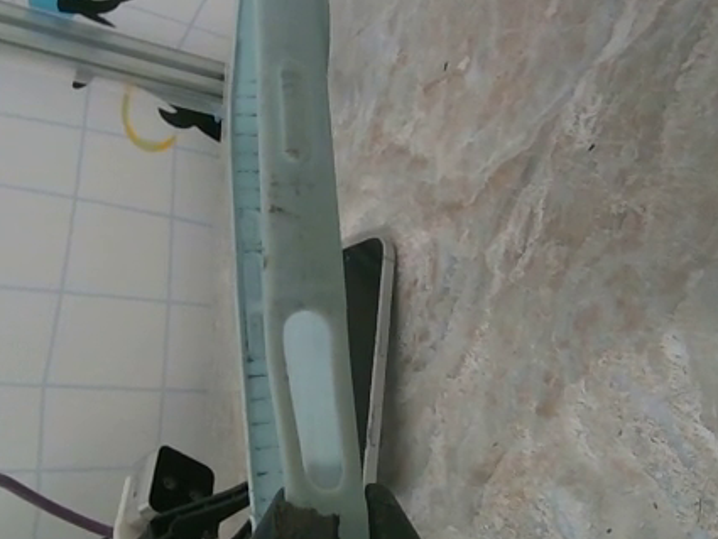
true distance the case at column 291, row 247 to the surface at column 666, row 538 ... 16.3 centimeters
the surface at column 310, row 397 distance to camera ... 8.1 centimeters
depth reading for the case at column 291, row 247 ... 8.4 centimeters
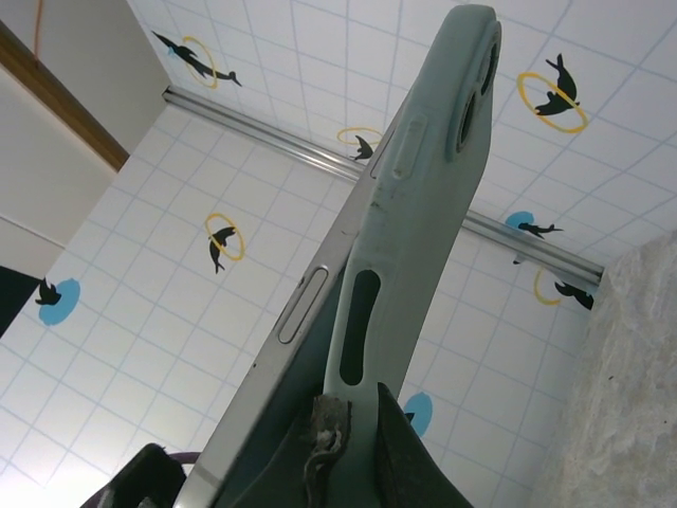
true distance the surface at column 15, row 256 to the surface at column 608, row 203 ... 236.9 centimeters
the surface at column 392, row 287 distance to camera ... 9.0 centimeters
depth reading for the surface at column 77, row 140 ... 195.9 centimeters
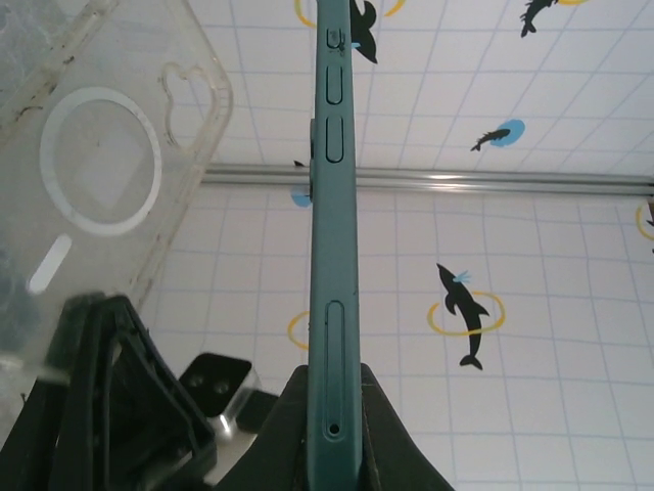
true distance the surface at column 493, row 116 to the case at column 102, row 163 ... 62.1 centimeters
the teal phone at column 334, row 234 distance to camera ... 7.2 centimeters
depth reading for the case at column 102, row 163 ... 14.1 centimeters
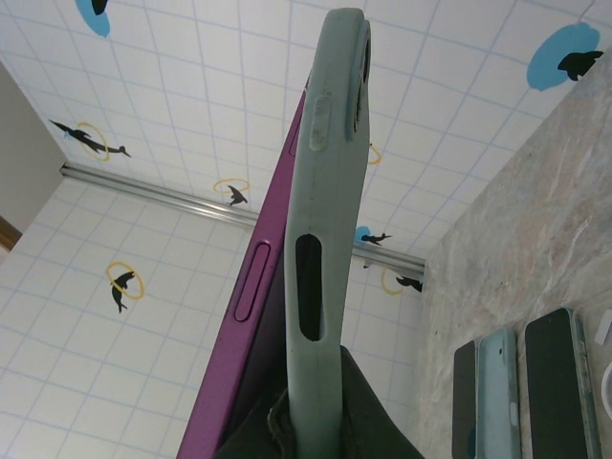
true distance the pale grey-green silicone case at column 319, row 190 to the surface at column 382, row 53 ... 49.3 centimeters
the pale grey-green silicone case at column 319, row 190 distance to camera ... 8.1 centimeters
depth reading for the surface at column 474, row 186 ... 67.2 centimeters
